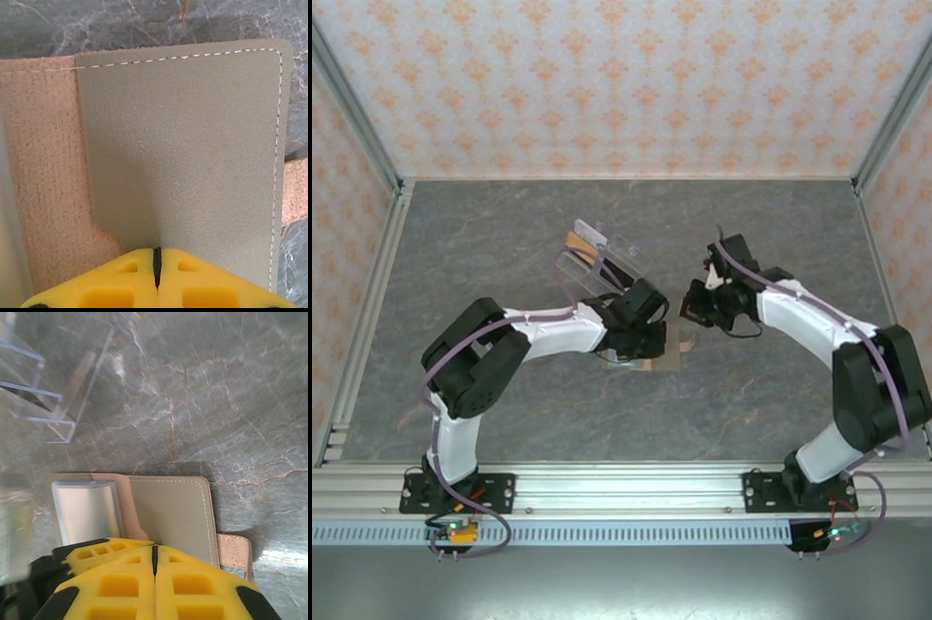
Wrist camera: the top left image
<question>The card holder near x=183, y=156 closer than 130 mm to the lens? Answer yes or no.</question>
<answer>Yes.</answer>
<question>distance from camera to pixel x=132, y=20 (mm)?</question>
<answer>83 mm.</answer>
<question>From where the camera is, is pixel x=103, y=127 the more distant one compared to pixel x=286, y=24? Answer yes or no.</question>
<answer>No.</answer>
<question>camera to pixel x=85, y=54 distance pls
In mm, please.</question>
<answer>76 mm.</answer>
